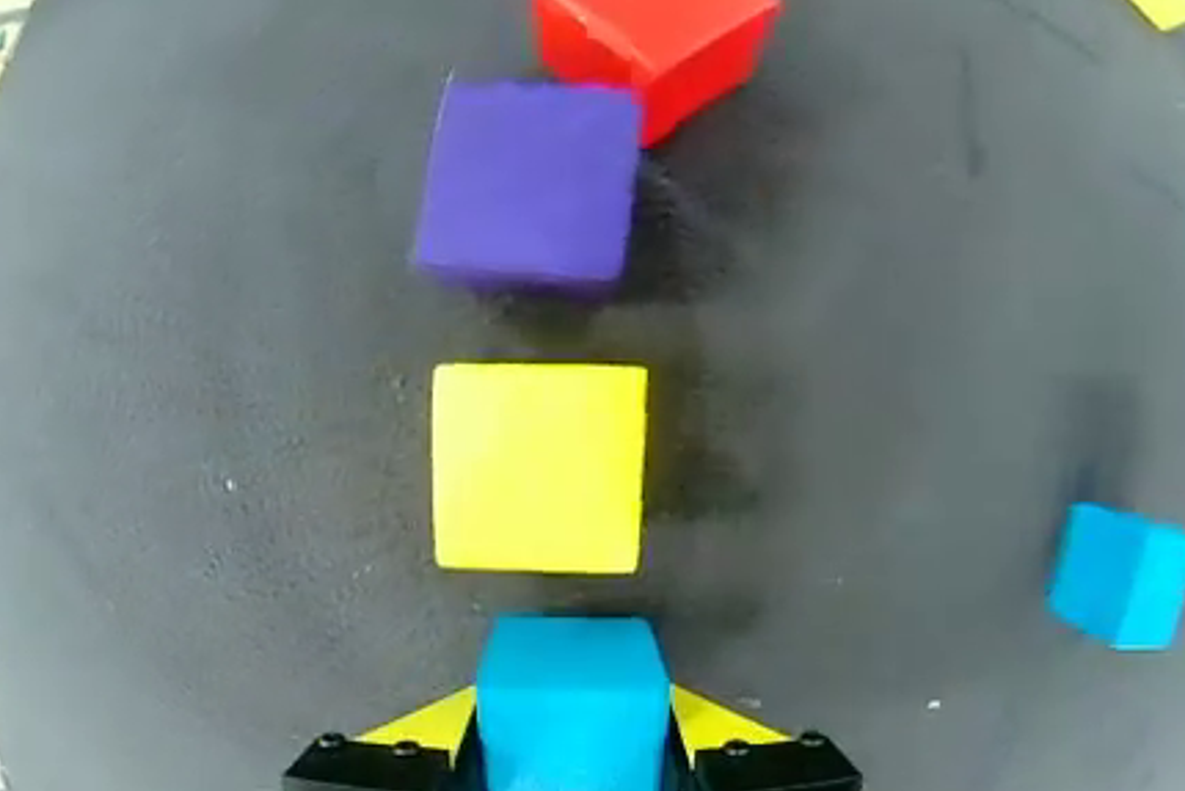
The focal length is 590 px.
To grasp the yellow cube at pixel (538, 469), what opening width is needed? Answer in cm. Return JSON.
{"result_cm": 3.0}
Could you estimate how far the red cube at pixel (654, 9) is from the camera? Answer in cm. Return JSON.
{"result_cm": 6.7}
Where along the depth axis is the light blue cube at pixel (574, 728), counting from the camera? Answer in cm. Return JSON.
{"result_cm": 8.5}
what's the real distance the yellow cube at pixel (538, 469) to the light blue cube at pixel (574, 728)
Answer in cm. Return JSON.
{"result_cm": 4.1}
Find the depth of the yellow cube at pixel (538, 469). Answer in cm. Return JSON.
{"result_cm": 8.0}
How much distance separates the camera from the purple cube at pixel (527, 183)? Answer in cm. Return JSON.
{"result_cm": 7.3}
